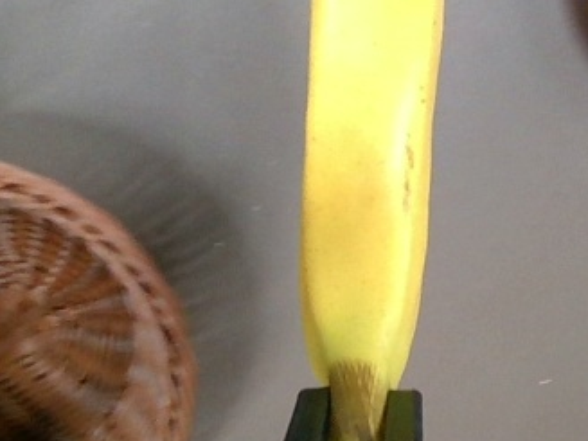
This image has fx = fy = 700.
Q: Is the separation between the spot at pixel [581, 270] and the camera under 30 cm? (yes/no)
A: No
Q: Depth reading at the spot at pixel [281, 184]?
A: 42.6 cm
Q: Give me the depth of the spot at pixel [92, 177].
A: 41.5 cm
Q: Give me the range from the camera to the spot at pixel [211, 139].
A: 41.6 cm
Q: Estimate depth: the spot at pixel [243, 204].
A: 42.7 cm
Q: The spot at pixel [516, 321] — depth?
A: 46.4 cm
